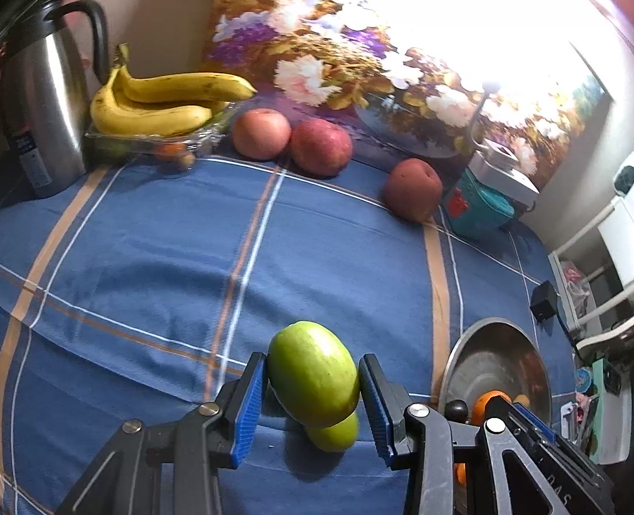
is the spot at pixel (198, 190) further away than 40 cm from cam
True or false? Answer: false
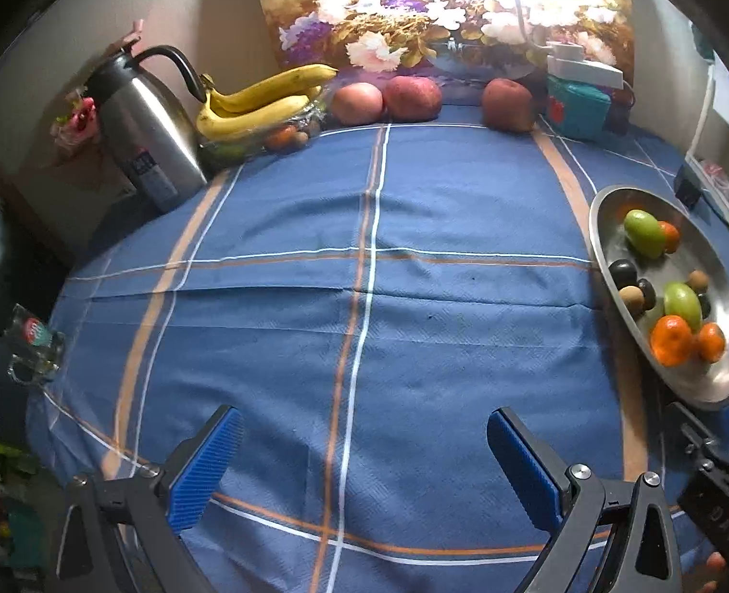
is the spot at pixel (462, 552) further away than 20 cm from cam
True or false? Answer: false
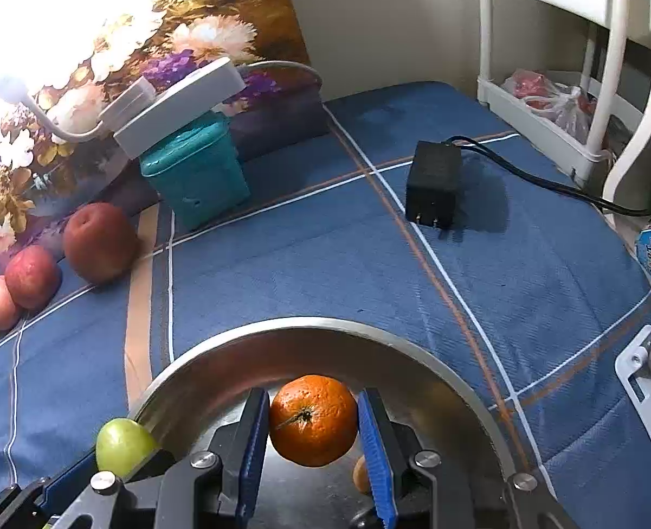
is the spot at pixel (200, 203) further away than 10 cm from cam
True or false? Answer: true
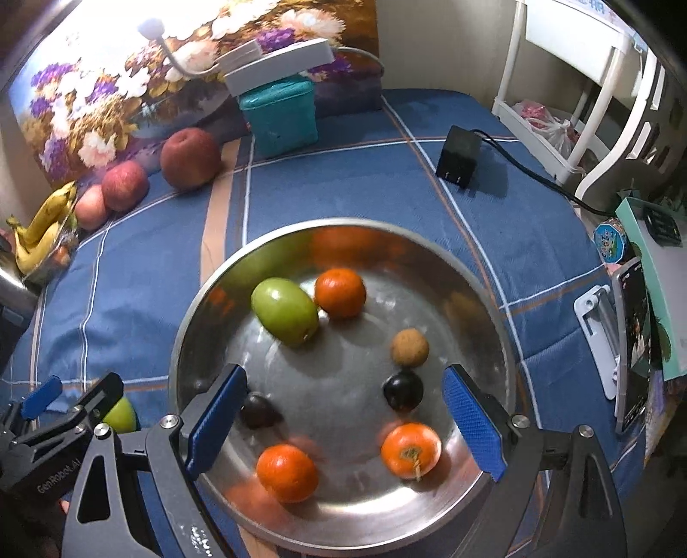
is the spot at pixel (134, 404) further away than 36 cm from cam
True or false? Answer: false
